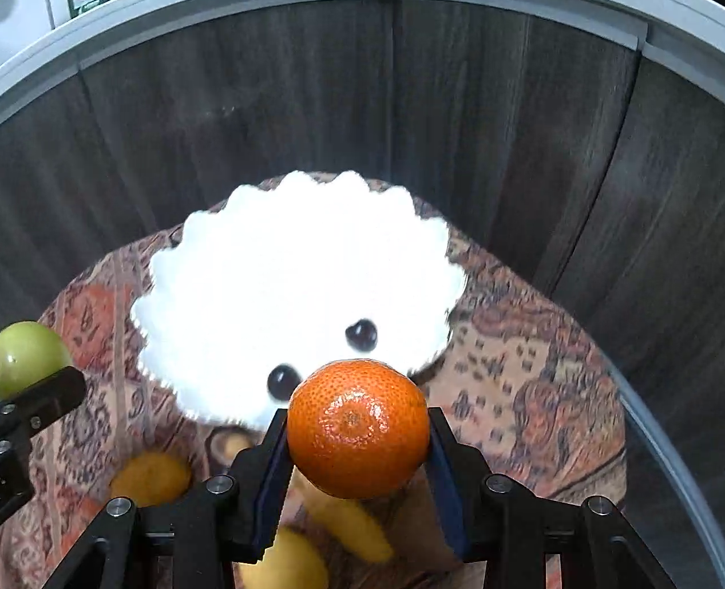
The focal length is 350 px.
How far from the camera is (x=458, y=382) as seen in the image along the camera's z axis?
277 millimetres

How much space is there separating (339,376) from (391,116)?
1.865 ft

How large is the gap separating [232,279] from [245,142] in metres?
0.252

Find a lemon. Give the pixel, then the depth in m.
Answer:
(287,577), 0.151 m

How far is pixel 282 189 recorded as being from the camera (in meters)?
0.377

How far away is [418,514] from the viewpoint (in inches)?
7.09

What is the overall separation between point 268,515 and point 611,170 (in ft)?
1.179

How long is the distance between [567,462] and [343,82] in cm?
56.7

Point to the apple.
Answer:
(27, 360)

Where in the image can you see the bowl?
(290, 279)

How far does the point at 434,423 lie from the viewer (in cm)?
10.2

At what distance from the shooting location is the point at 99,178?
1.257ft

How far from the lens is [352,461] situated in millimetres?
87

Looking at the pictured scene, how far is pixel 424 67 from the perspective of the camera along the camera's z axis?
421 millimetres

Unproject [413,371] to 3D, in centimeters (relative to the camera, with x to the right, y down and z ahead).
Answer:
(3.4, 5.1, 23.3)

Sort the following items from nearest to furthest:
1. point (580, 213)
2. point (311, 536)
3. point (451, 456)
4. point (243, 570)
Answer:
1. point (451, 456)
2. point (243, 570)
3. point (311, 536)
4. point (580, 213)

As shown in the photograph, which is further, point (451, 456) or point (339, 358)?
point (339, 358)

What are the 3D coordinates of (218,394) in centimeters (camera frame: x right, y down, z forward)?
(-11.6, 7.9, 25.8)

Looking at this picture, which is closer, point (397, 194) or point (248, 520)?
point (248, 520)

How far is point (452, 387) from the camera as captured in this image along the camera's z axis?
0.275 m

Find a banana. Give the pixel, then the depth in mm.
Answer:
(352, 526), 191 mm
